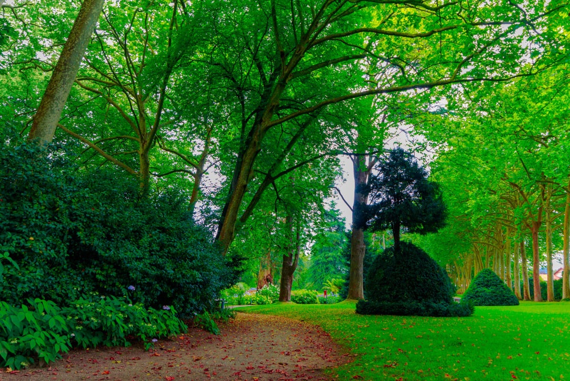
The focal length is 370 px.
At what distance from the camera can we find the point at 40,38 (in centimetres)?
1396

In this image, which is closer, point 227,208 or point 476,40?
point 476,40

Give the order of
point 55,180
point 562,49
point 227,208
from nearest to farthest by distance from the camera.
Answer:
point 55,180 → point 562,49 → point 227,208

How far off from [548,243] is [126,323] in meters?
25.5

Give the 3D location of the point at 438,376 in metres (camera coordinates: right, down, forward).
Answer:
(2.12, 2.57, 5.12)

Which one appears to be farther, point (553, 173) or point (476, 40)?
point (553, 173)

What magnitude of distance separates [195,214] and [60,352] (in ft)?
24.9

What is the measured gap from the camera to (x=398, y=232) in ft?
45.7

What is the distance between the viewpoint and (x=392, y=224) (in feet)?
46.1

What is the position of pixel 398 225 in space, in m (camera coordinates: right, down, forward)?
(4.26, 1.33, 13.86)

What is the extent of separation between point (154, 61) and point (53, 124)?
526 cm

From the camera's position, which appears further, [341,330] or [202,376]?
[341,330]

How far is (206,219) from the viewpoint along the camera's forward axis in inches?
512

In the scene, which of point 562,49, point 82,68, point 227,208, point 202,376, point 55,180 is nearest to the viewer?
point 202,376

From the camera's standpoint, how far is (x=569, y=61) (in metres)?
7.89

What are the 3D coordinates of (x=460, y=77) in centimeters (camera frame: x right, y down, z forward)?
(440, -283, 928)

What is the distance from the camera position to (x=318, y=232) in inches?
717

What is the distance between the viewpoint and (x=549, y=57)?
8188mm

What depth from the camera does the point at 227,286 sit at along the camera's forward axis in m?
11.0

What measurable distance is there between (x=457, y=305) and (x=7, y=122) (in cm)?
1324

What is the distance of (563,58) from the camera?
7.74m

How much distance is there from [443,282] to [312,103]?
25.3 feet

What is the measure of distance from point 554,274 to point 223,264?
8975 cm
